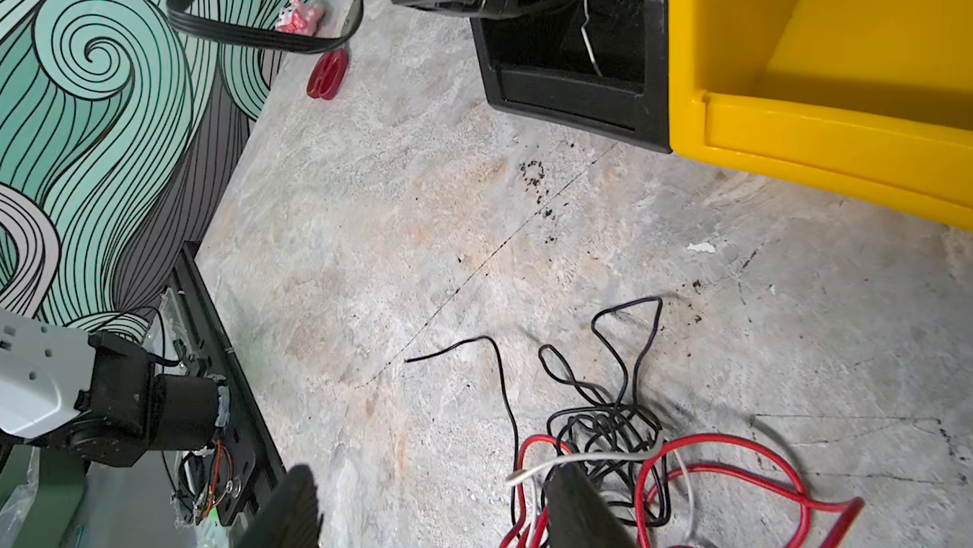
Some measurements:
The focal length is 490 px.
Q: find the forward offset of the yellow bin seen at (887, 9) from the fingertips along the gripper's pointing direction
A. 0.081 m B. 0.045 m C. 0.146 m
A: C.
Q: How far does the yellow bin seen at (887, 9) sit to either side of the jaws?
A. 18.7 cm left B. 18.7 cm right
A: B.
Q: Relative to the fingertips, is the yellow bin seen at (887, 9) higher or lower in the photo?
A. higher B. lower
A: A.
